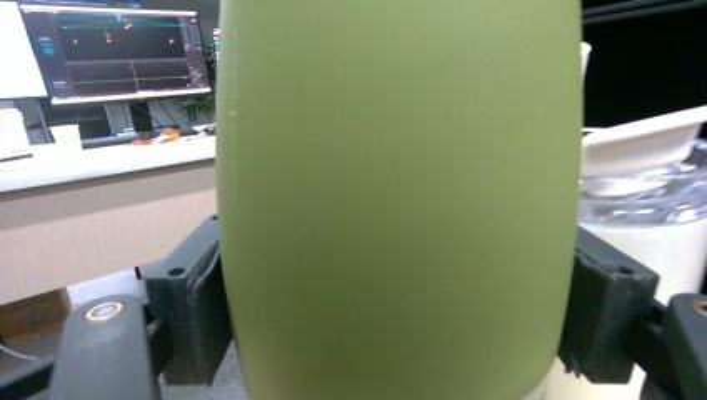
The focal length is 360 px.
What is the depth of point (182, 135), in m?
1.44
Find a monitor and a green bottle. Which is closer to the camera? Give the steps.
Monitor: pixel (117, 54), depth: about 141.8 cm
Green bottle: pixel (401, 200), depth: about 5.2 cm
Compare the depths: 5.2 < 141.8
Answer: green bottle
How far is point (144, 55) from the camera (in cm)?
146.8
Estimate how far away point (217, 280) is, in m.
0.08
